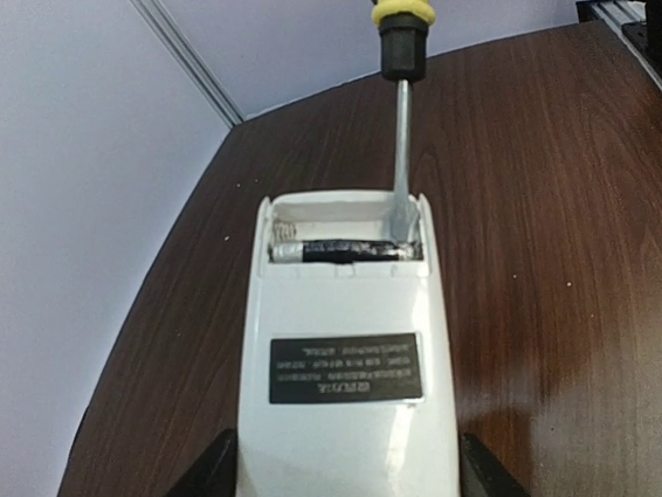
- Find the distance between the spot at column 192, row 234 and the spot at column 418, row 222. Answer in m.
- They're about 0.499 m apart.
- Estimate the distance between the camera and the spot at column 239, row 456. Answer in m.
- The spot at column 239, row 456 sits about 0.082 m away.
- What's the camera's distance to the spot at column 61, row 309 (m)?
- It's about 0.452 m away.
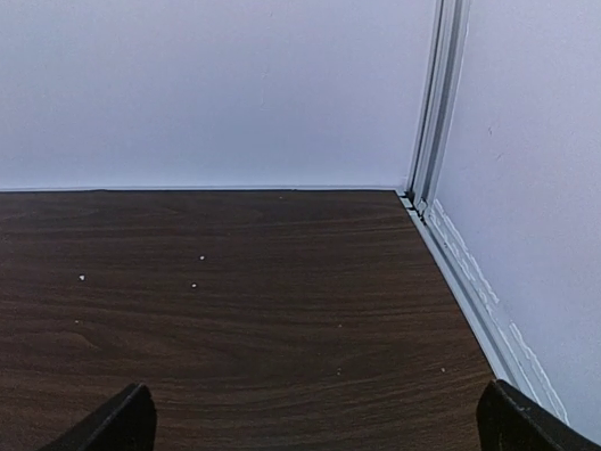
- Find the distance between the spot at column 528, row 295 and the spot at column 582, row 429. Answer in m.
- They're about 0.129 m apart.
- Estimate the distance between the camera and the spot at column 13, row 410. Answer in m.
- The spot at column 13, row 410 sits about 0.189 m away.
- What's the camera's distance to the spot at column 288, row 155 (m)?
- It's about 0.463 m away.
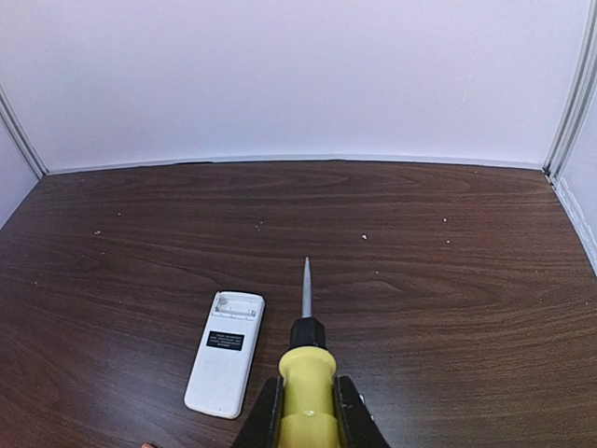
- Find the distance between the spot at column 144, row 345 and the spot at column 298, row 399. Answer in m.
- They're about 0.301 m apart.
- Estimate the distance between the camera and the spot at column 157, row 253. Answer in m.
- The spot at column 157, row 253 sits about 0.399 m away.
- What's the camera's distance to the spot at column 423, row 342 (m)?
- It's about 0.281 m away.
